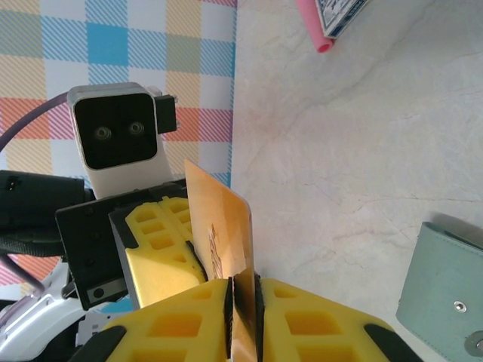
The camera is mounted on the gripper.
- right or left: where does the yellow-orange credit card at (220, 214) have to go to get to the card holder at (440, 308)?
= right
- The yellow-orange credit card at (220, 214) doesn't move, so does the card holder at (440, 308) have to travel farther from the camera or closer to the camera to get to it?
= closer
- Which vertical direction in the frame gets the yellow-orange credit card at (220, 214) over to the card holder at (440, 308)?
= down
